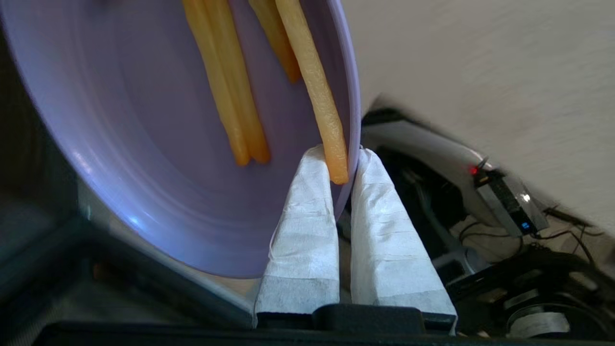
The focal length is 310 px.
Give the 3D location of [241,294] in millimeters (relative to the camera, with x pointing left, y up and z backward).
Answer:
(96, -171, -440)

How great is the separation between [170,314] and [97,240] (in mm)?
140

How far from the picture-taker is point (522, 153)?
0.786ft

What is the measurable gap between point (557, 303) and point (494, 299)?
0.194 ft

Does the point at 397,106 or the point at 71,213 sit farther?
the point at 71,213

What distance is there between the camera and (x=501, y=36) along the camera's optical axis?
0.200 meters

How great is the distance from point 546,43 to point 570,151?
0.278 feet

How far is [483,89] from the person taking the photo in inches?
8.69

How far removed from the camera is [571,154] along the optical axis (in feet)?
0.751

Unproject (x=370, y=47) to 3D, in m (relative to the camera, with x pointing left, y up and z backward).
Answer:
(-0.043, 0.089, -0.218)

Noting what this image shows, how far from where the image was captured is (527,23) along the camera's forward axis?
19.3 centimetres

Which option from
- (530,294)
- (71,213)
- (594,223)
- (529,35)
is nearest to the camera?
(529,35)

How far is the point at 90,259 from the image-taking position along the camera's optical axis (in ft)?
1.337

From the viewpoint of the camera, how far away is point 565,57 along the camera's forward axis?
0.199m

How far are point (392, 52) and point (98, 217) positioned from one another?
42.7 cm

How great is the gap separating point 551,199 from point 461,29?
6.26 inches

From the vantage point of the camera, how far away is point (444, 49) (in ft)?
0.691

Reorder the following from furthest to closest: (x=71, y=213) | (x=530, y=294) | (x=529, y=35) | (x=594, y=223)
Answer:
(x=71, y=213)
(x=530, y=294)
(x=594, y=223)
(x=529, y=35)

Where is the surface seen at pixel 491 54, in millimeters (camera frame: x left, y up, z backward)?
(-123, 81, -207)

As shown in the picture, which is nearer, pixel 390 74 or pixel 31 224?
pixel 390 74

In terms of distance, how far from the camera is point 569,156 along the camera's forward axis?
230 millimetres

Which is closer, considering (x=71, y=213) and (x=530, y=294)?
(x=530, y=294)

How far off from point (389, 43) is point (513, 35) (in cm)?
7.8
